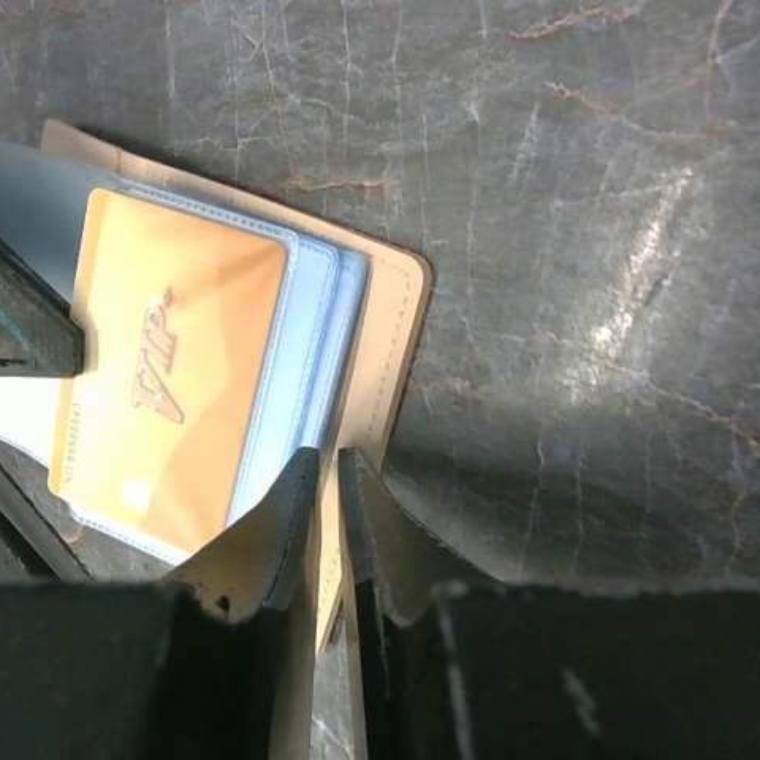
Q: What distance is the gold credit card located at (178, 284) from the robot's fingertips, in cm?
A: about 5.6 centimeters
